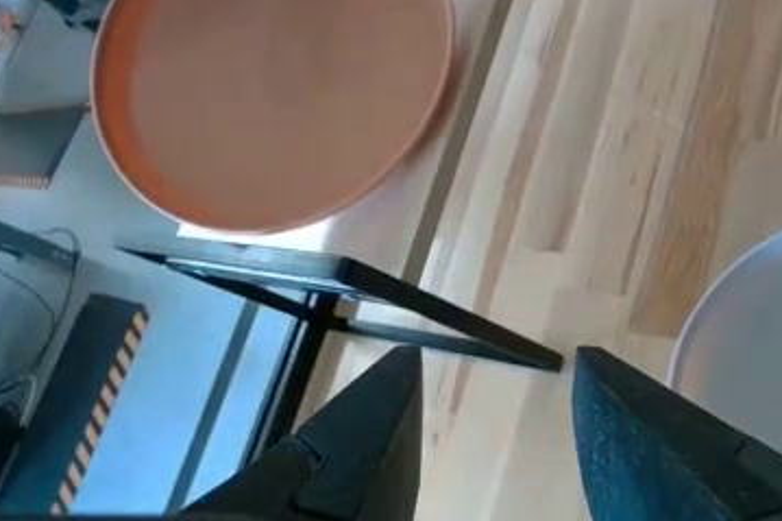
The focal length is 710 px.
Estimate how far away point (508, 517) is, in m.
0.39
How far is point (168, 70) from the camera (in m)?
0.37
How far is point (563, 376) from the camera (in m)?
0.41
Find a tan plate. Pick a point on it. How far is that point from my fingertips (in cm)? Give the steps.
Where the fingertips would meet: at (507, 380), depth ≈ 11.0 cm
Tan plate: at (275, 42), depth ≈ 37.2 cm
Forward = object depth - fingertip depth = 37.2 - 11.0 = 26.2 cm
Right of the fingertips ≈ -9.8 cm
Down from the fingertips ≈ -13.2 cm
Straight-line distance = sqrt(forward^2 + right^2 + down^2) = sqrt(26.2^2 + (-9.8)^2 + (-13.2)^2) = 30.9 cm
